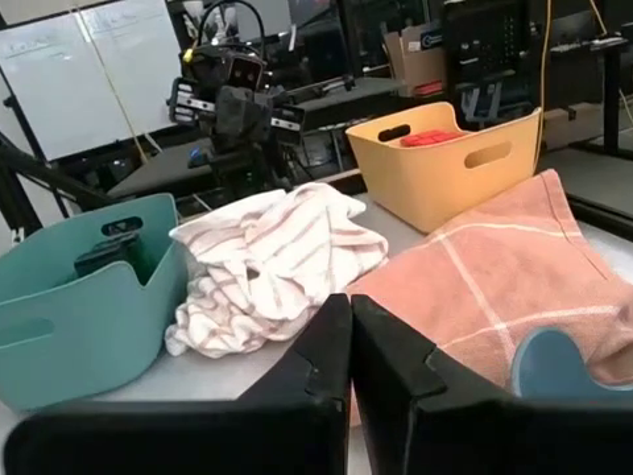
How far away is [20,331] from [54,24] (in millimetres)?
3048

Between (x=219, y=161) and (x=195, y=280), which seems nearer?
(x=195, y=280)

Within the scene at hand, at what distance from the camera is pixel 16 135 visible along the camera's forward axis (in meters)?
2.84

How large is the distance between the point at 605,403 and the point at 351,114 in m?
1.07

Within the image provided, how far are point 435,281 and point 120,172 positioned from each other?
10.082 feet

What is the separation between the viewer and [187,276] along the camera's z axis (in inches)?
20.73

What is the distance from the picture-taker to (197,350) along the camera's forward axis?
15.64 inches

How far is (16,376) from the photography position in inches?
14.52

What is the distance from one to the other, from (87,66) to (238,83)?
2722 mm

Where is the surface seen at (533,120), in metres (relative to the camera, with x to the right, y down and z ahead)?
(0.246, -0.132, 0.485)

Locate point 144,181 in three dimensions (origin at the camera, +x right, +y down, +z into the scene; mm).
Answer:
(-431, -140, 1064)

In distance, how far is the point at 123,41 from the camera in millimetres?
2741

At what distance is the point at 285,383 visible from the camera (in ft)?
0.20

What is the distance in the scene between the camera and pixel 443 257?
15.78 inches

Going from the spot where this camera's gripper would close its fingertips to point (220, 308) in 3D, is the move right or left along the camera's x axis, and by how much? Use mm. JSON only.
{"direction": "left", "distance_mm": 102}

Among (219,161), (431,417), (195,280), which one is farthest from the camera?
(219,161)

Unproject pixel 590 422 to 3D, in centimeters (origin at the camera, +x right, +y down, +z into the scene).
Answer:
(2.3, 1.5, 3.5)

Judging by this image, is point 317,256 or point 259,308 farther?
point 317,256

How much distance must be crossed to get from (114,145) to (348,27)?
2.17 metres

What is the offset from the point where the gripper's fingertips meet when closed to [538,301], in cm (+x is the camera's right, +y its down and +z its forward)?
(14.1, 2.5, 18.1)

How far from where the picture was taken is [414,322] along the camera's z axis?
320 mm

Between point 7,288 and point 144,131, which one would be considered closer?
point 7,288

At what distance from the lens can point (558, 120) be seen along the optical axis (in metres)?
2.76

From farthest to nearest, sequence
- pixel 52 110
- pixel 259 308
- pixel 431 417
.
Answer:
pixel 52 110 → pixel 259 308 → pixel 431 417

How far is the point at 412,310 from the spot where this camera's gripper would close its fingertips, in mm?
240

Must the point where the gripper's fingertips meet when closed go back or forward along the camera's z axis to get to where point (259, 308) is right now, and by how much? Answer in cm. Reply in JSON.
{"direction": "forward", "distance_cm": 27.8}

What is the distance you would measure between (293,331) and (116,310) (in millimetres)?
159
